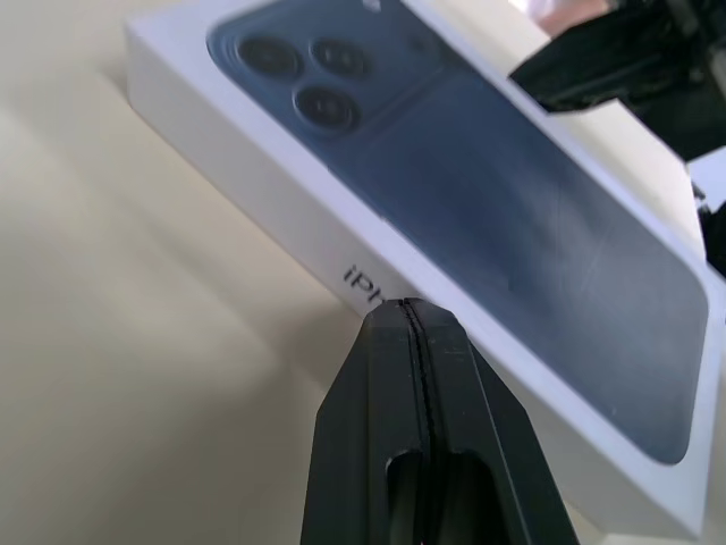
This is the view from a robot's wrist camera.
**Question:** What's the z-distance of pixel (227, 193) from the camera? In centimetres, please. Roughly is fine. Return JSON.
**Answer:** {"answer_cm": 12}

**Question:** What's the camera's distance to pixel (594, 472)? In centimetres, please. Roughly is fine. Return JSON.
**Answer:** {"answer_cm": 10}

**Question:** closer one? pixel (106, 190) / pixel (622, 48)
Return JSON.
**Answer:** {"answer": "pixel (106, 190)"}

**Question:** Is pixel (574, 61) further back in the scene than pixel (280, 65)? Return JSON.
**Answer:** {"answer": true}

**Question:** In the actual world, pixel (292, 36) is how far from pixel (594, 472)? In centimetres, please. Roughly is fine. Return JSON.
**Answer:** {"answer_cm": 13}

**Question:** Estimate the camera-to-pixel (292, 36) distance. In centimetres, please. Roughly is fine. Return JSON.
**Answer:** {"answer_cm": 11}

